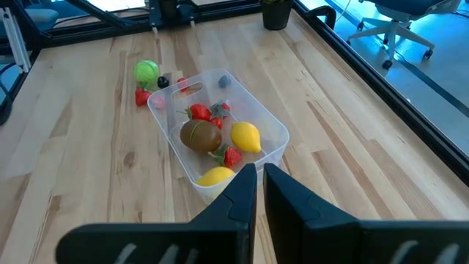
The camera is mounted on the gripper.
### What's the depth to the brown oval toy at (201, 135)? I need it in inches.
14.0 inches

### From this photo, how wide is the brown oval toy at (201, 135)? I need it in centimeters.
6.3 centimeters

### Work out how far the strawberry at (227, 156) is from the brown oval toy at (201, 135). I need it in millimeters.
52 millimeters

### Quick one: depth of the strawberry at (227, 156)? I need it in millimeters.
340 millimeters

